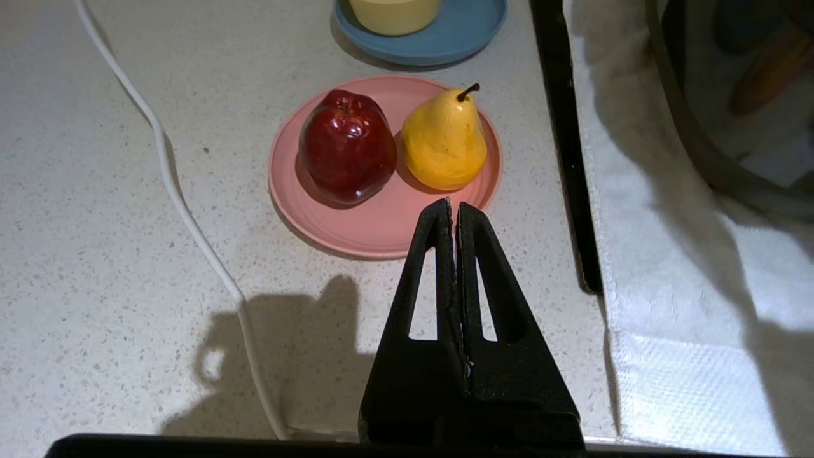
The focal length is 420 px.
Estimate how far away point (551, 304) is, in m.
0.313
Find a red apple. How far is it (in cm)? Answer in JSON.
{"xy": [347, 146], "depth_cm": 29.3}
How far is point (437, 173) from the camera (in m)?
0.330
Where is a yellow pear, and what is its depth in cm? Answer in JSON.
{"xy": [444, 139], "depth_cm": 30.6}
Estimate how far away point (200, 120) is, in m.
0.415
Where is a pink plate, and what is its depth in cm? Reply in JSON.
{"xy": [375, 226], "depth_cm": 34.6}
